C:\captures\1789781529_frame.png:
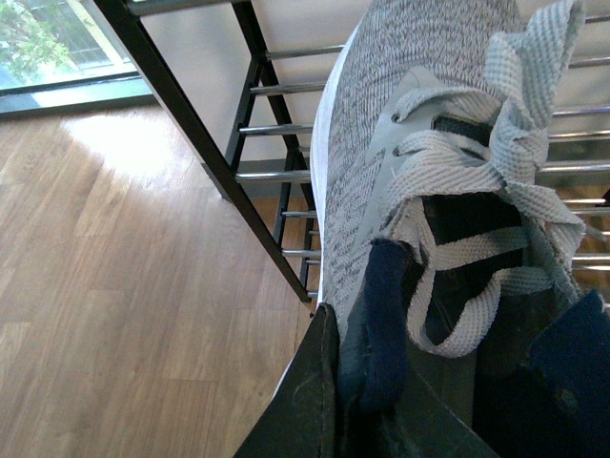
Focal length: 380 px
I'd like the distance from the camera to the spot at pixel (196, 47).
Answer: 19.7in
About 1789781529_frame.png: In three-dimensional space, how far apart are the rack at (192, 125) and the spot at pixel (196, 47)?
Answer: 7.9in
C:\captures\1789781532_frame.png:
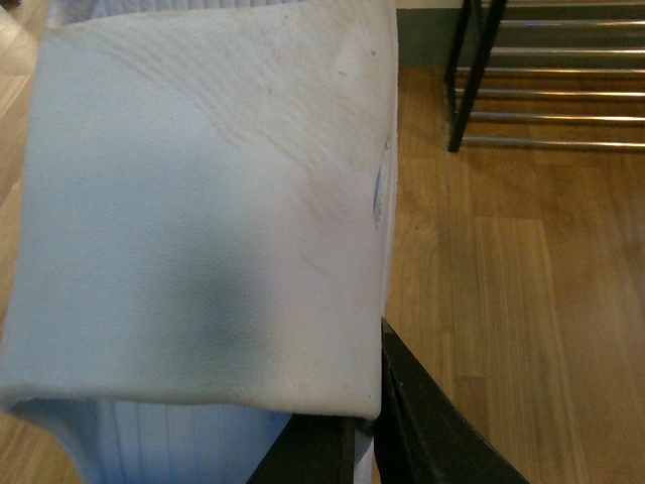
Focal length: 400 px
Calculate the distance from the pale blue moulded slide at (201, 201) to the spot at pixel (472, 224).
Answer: 22.2in
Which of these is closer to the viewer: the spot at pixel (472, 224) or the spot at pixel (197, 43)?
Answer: the spot at pixel (197, 43)
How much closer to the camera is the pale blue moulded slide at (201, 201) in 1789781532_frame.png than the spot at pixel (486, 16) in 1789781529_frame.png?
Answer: 2.7in
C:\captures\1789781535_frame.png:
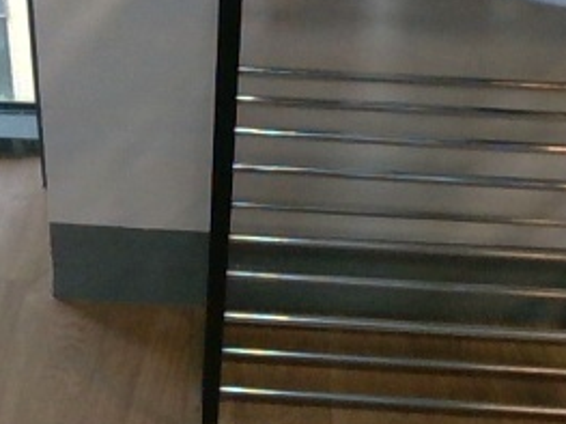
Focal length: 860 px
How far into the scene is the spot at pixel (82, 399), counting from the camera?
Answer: 34.7in
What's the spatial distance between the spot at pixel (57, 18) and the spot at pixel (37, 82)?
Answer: 2.9in
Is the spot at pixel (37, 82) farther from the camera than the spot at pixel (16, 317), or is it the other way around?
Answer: the spot at pixel (16, 317)
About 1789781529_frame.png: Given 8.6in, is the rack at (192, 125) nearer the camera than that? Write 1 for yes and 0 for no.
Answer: 0
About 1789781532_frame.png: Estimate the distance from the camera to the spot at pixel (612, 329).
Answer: 19.3in
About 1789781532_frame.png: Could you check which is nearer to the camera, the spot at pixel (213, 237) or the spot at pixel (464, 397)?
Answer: the spot at pixel (213, 237)
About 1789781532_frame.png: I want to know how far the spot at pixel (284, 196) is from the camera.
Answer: 2.6in
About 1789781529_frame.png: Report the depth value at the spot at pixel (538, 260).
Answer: 3.9in
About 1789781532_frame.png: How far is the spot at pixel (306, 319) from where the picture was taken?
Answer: 2.6in
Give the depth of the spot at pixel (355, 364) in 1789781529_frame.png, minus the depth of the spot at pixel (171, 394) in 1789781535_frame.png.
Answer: -32.7in
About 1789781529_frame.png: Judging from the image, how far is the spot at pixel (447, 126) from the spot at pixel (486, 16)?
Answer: 2.3in
